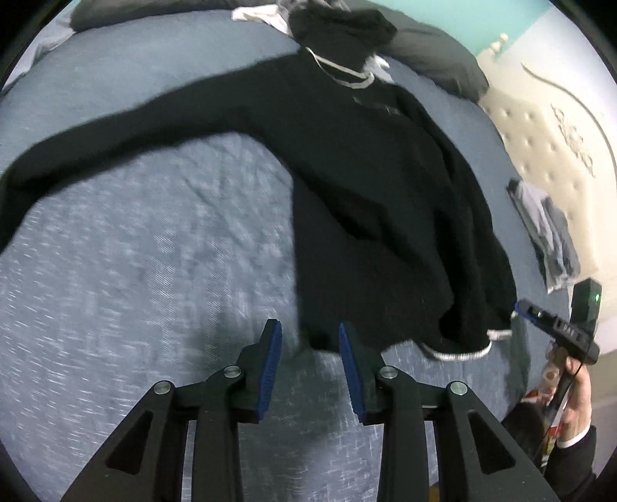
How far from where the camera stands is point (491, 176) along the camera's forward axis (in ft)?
1.712

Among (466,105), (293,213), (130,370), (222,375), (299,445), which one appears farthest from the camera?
(466,105)

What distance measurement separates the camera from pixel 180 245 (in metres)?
0.168

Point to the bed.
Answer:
(134, 270)

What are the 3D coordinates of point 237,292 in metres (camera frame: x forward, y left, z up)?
(0.179, 0.059, -0.024)

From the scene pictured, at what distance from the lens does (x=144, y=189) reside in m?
0.167

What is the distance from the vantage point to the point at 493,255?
0.311m

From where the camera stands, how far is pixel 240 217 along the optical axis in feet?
0.654

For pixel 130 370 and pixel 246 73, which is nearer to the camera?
pixel 130 370

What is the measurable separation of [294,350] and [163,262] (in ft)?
0.414

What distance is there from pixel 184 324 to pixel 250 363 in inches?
3.60

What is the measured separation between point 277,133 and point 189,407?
0.881 feet

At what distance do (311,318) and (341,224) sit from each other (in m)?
0.101

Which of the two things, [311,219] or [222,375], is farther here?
[311,219]

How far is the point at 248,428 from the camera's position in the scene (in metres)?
0.145

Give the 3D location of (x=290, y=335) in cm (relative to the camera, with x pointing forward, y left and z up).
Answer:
(18.4, 1.7, -6.0)

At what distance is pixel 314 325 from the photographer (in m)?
0.191

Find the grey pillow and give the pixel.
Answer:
(431, 50)

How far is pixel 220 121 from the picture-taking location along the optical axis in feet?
0.694
